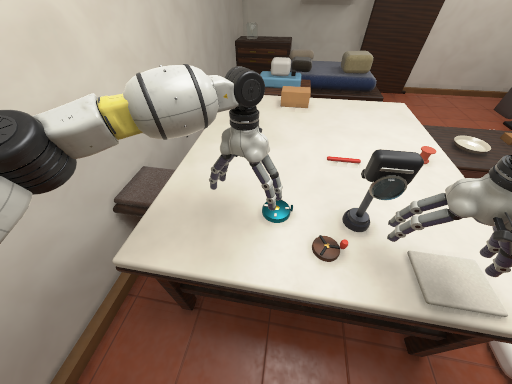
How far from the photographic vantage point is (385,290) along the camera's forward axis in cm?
66.1

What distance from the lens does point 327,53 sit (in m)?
3.731

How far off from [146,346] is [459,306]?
1.484 meters

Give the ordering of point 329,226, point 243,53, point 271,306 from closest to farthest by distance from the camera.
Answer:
1. point 329,226
2. point 271,306
3. point 243,53

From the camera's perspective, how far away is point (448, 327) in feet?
2.070

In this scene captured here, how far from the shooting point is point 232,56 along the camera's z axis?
3.271 meters

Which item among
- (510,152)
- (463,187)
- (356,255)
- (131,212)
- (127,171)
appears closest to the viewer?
(463,187)

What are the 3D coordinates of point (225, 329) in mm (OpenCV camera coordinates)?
(-186, 839, 1250)

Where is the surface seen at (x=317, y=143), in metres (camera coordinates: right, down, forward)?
(0.382, -0.301, 1.272)

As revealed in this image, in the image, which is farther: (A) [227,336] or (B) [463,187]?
(A) [227,336]

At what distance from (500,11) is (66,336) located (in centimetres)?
605.5

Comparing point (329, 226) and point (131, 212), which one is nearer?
point (329, 226)

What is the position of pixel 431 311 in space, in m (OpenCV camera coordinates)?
(0.529, 0.360, 0.618)

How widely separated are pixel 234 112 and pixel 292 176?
58.3 centimetres

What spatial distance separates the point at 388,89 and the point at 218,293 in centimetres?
457.3

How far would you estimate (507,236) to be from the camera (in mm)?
383

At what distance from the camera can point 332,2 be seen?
3.256 metres

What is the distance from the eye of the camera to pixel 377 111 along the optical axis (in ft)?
5.187

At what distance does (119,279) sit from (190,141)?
141.7cm

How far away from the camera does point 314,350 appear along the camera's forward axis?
3.854ft

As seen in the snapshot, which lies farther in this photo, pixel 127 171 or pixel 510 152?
pixel 510 152

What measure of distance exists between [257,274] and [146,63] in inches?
62.31

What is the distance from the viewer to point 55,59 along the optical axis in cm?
89.0
